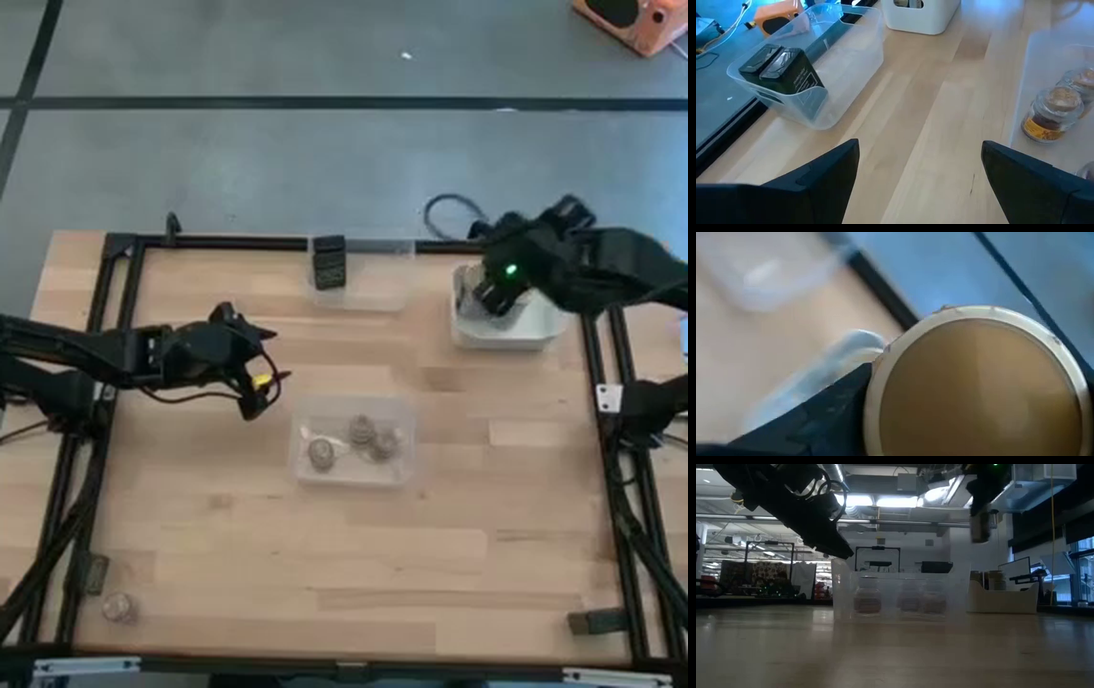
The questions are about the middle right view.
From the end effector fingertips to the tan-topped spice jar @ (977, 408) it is 26 millimeters.
